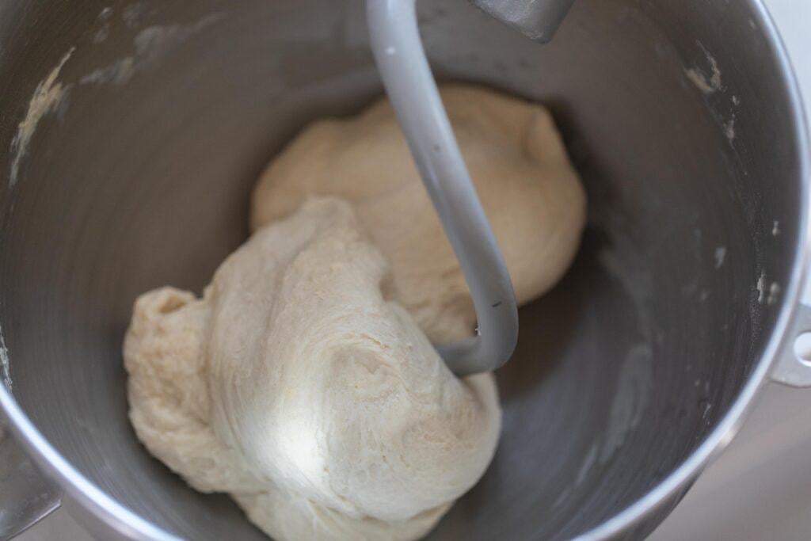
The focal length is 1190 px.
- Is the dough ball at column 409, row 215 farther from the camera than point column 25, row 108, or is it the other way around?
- The dough ball at column 409, row 215 lies farther out.
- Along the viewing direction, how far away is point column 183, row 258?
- I'd say 43 centimetres.
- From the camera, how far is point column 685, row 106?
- Its depth is about 37 centimetres.
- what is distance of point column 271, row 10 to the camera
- I'd estimate 40 centimetres.
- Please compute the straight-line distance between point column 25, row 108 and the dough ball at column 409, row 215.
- Roughly 13 centimetres in a straight line.
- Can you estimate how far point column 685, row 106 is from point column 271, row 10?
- About 14 centimetres, straight-line.
